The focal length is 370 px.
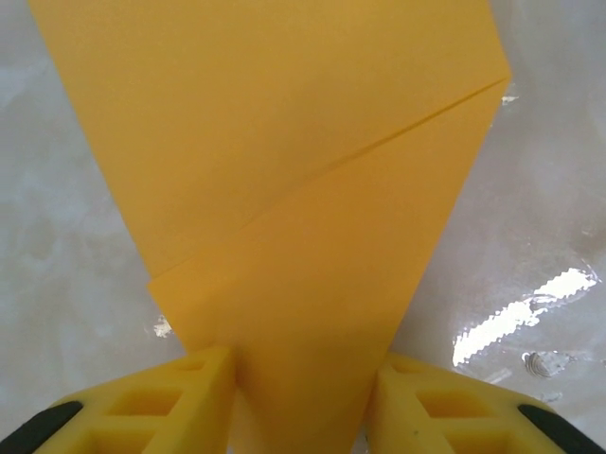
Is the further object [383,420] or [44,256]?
[44,256]

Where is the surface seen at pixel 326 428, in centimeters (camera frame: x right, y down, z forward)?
(0.7, 4.6, 8.6)

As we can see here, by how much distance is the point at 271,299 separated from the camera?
3.35 inches

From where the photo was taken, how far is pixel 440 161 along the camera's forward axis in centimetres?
7.7

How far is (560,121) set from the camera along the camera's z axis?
0.274ft

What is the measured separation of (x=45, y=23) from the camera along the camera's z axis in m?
0.094

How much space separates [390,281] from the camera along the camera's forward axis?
3.15 inches

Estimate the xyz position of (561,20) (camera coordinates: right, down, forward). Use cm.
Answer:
(5.9, -4.7, 8.2)

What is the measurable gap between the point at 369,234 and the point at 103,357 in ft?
0.266

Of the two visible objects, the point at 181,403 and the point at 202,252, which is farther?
the point at 202,252

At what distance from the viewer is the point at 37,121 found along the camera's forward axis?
10.0cm

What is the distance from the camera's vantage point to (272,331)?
0.086 m

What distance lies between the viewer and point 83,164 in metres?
0.099

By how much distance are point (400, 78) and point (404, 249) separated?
0.036 m

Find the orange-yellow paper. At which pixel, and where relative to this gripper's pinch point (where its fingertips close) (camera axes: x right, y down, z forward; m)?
[312, 189], offset (0.003, -0.043, -0.011)

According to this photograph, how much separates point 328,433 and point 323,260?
0.135 feet

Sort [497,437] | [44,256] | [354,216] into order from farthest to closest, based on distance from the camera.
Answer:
[44,256] > [354,216] > [497,437]

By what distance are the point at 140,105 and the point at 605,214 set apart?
11.2cm
